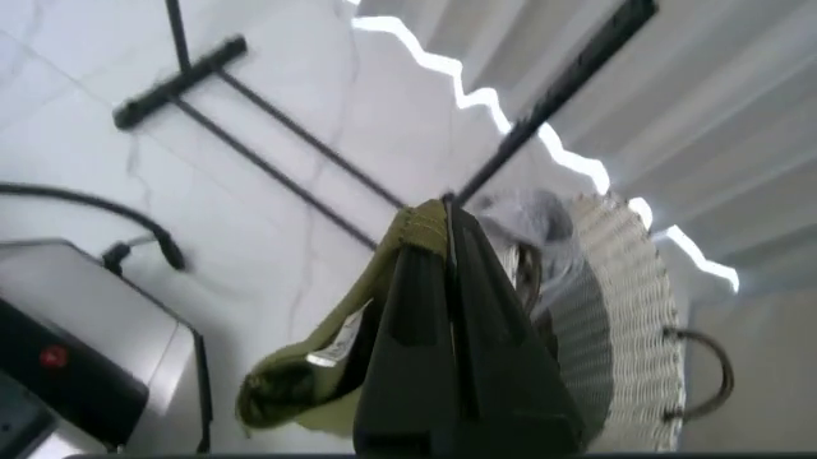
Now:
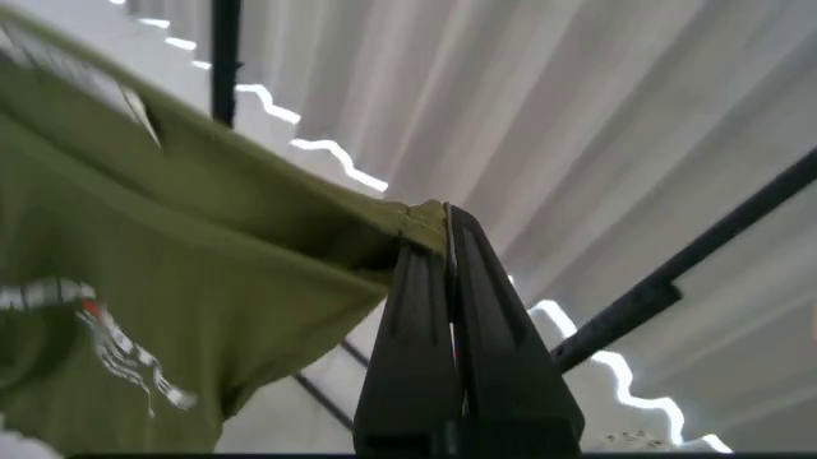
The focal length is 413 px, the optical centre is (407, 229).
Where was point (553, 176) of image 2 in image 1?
out of view
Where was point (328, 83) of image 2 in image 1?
out of view
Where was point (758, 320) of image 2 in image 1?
[737, 110]
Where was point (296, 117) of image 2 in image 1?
out of view
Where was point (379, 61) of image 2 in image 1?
out of view
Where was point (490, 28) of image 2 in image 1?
out of view
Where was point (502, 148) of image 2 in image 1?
out of view
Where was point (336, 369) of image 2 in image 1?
[326, 178]
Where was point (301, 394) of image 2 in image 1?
[295, 200]
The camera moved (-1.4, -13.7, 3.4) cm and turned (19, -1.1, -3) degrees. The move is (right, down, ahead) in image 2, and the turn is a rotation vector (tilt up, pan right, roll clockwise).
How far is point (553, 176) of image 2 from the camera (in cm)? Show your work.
Match in image 1: out of view, so can't triangulate
Depth by eye ≈ 111.7 cm
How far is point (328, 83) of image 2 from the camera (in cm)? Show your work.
Match in image 1: out of view, so can't triangulate
Depth by eye ≈ 139.2 cm
